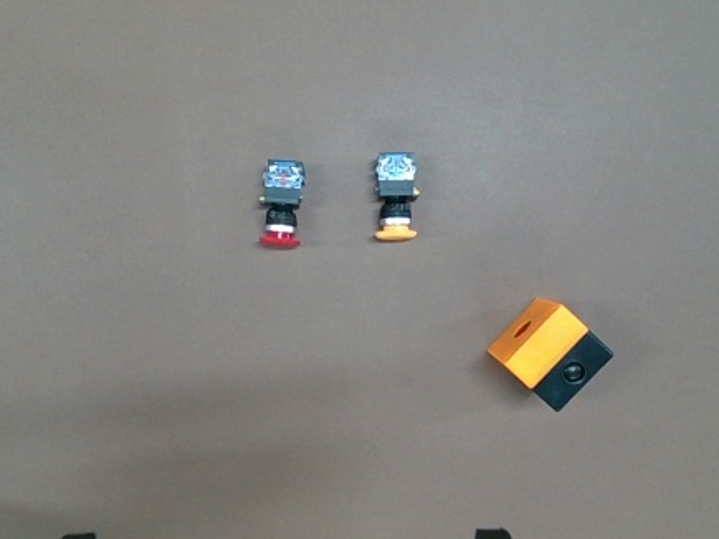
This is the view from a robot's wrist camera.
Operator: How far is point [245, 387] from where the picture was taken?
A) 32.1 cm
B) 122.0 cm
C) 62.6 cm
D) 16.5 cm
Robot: C
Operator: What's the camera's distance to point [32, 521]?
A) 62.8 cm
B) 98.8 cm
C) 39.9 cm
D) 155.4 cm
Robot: A
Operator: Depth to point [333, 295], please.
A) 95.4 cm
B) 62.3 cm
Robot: B
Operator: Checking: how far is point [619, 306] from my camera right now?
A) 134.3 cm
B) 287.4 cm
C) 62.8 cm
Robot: C
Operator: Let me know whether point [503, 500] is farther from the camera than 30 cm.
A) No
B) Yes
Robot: B
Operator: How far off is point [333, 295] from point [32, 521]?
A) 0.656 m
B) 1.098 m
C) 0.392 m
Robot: C
